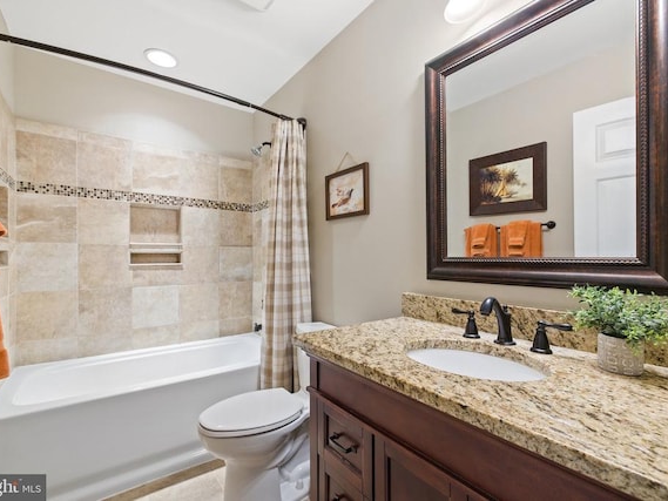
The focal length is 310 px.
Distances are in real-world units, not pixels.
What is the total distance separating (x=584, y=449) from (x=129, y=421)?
2042mm

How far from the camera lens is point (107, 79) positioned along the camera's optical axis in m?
2.34

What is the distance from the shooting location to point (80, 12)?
1.77 m

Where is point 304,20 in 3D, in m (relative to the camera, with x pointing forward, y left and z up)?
(1.79, 0.17, 1.32)

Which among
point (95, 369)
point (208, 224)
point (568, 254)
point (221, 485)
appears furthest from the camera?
point (208, 224)

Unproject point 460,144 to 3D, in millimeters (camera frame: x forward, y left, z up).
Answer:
(1262, -520, 432)

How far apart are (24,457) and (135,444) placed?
443 millimetres

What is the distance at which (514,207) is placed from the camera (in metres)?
1.10

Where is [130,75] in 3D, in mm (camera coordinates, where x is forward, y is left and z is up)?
(2378, 1526, 1316)

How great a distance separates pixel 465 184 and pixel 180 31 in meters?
1.92

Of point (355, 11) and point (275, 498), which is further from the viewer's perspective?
point (355, 11)

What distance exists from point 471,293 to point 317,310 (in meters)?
1.13

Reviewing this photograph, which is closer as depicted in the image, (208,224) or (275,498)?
(275,498)

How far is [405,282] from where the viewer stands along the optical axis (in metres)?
1.50

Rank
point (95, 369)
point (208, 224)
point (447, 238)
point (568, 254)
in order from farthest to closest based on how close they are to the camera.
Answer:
point (208, 224) → point (95, 369) → point (447, 238) → point (568, 254)

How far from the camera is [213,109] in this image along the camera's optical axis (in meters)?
2.77

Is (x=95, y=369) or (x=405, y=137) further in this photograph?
(x=95, y=369)

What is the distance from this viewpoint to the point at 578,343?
904 millimetres

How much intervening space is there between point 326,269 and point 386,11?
145 centimetres

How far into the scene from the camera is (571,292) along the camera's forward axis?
90cm

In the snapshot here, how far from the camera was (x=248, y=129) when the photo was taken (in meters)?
2.98

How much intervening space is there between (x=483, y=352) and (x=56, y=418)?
1.96 meters

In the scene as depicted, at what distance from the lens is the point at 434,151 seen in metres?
1.33
